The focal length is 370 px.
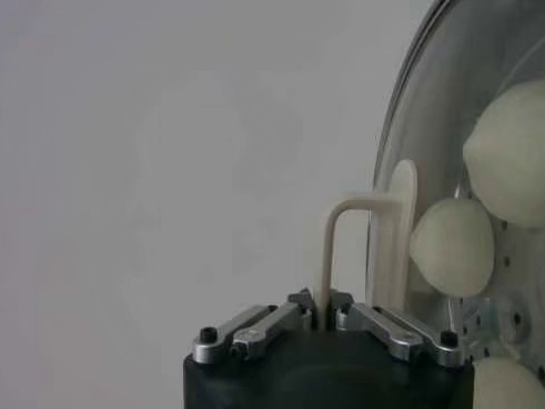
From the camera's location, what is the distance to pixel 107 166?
0.496 meters

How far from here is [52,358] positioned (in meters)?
0.524

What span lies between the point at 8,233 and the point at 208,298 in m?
0.280

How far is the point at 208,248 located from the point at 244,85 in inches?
8.62

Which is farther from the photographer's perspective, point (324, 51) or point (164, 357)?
point (164, 357)

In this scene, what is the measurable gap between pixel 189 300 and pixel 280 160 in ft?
0.739

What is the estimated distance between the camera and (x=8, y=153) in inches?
19.90

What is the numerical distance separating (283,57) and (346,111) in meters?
0.107

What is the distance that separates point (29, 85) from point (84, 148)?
0.336 feet

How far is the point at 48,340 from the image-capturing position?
0.524 m

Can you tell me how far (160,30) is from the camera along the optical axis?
475 millimetres

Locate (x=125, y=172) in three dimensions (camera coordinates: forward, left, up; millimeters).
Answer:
(495, 190, 41)

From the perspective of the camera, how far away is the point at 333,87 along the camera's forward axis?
0.477 m

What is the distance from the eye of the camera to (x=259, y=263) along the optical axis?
1.632 ft

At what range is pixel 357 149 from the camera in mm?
484

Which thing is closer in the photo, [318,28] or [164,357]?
[318,28]

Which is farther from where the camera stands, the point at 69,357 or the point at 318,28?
the point at 69,357

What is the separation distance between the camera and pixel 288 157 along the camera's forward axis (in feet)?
1.593

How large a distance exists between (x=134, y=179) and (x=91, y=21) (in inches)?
7.89

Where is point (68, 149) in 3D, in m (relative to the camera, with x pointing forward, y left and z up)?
(0.498, 0.264, 0.071)

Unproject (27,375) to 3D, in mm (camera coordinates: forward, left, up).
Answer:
(530, 339, -236)
